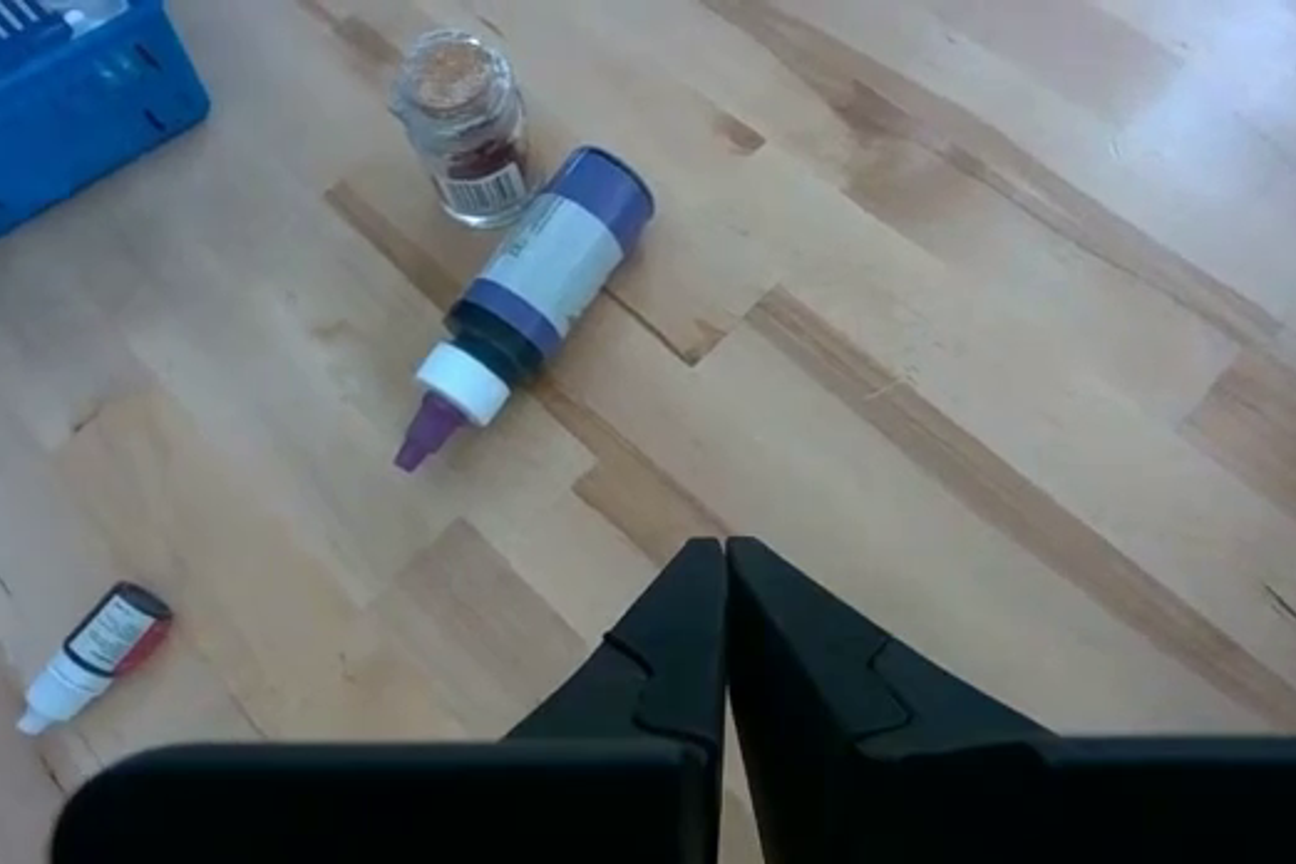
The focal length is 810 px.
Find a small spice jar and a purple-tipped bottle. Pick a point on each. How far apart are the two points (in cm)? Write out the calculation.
Small spice jar: at (453, 98), depth ≈ 24.7 cm
Purple-tipped bottle: at (520, 309), depth ≈ 24.9 cm
Offset across the image ≈ 6.8 cm
Depth offset = 24.9 - 24.7 = 0.2 cm
Distance = sqrt(offset across the image^2 + depth offset^2) = sqrt(6.8^2 + 0.2^2) = 6.8 cm
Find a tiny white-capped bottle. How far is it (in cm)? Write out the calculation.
Position in the image: (115, 634)
Edges: (65, 642), (111, 684)
Size in pixels = sqrt((111 - 65)^2 + (684 - 642)^2) = 62 px
Actual size ≈ 1.8 cm
Distance = focal length * actual size / size in pixels = 810 * 1.8 / 62 = 23.5 cm
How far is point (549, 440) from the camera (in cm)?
26.8
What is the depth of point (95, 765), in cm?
24.4
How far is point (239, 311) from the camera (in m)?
0.294
